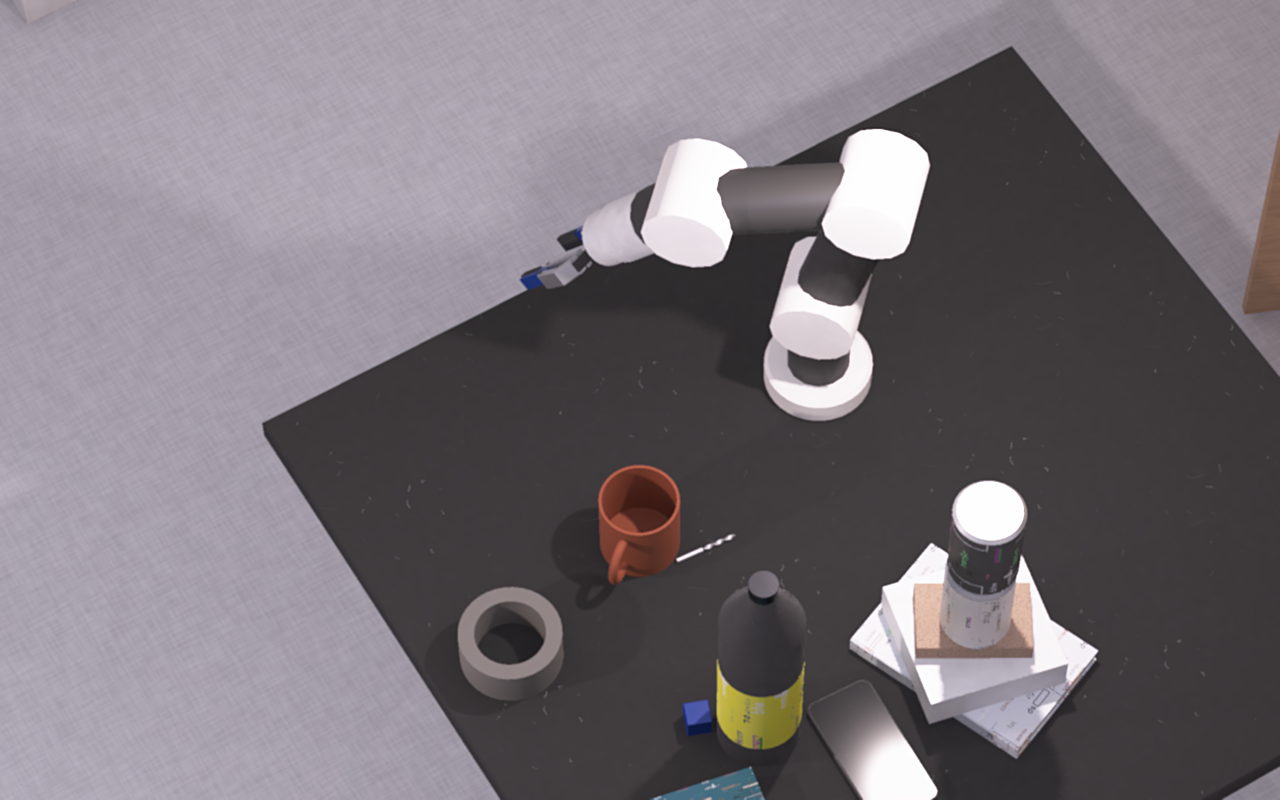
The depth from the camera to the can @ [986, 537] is 4.06 meters.
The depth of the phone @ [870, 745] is 4.28 meters.
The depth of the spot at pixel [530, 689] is 4.30 meters.
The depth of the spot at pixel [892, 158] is 4.17 meters.
